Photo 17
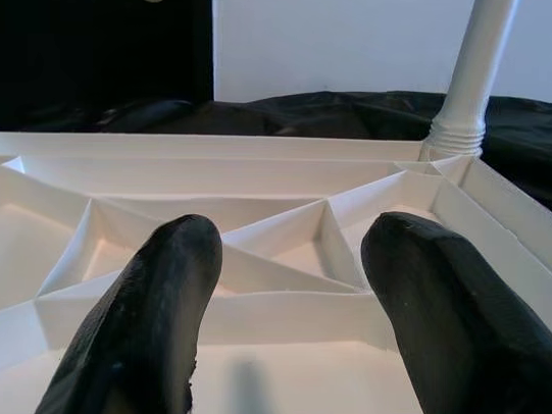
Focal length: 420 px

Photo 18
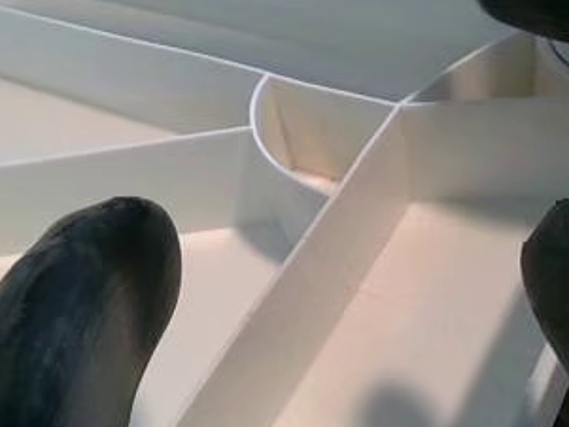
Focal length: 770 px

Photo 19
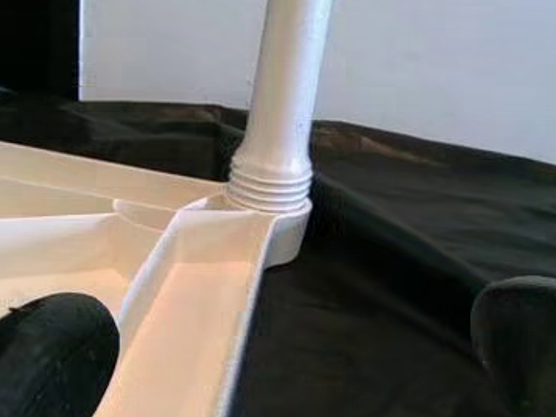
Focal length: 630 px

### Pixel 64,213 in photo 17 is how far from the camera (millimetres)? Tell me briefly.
Roughly 269 millimetres.

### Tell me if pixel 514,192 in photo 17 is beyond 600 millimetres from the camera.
No.

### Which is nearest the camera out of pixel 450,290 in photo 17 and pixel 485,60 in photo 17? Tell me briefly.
Pixel 450,290 in photo 17 sits closer.

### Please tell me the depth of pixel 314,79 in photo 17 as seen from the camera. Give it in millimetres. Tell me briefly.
Estimated at 674 millimetres.

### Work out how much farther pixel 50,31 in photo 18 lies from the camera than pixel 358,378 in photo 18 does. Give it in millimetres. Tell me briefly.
57 millimetres farther.

